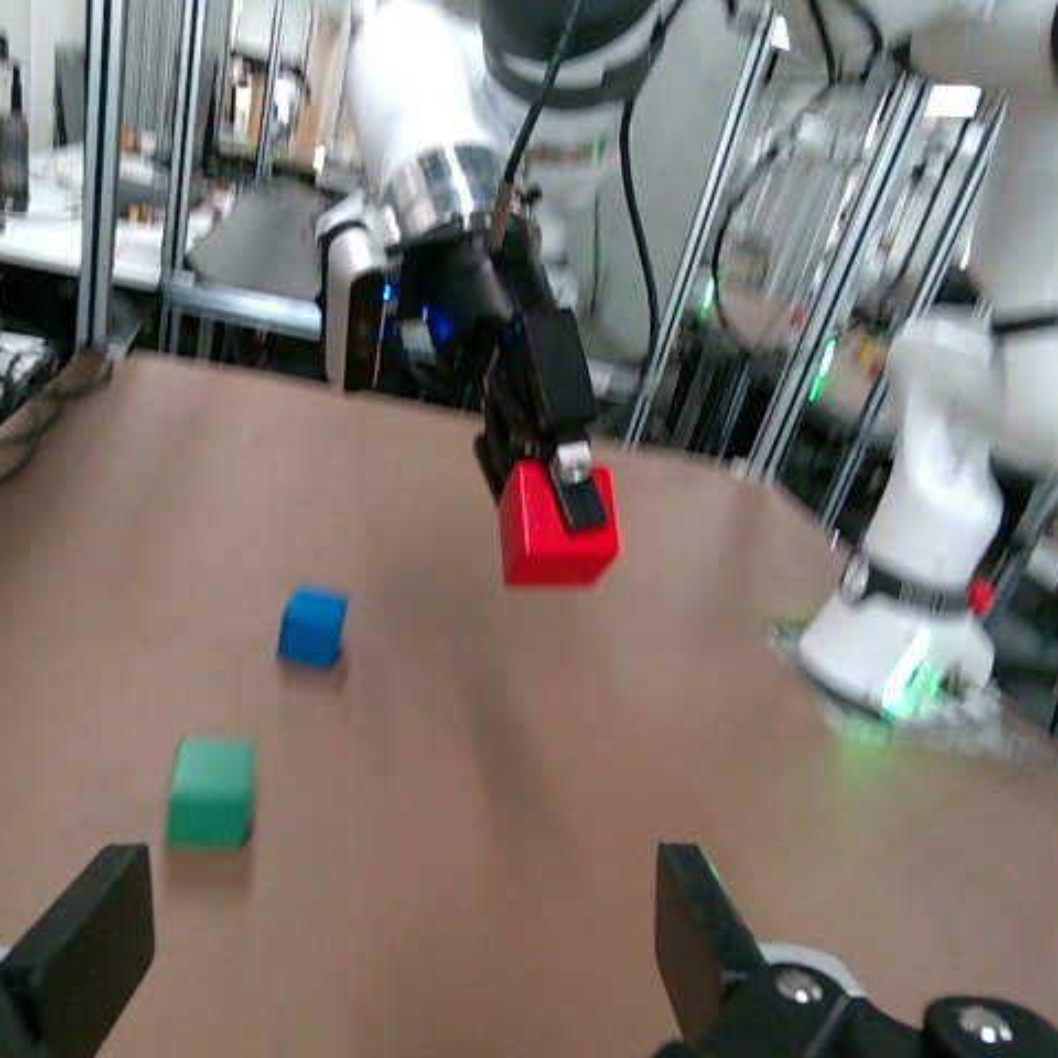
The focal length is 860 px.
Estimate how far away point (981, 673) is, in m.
0.894
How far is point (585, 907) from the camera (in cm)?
57.2
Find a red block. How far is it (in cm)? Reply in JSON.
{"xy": [545, 556], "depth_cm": 48.3}
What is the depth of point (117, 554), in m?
0.829
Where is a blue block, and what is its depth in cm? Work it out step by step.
Location: (314, 618)
Edge pixels: (306, 663), (319, 589)
Span in the image = sqrt((319 - 306)**2 + (663 - 589)**2) = 75 px
Actual span ~ 6.5 cm
Distance from the camera = focal length * actual span / span in the image = 860 * 6.5 / 75 = 74.5 cm
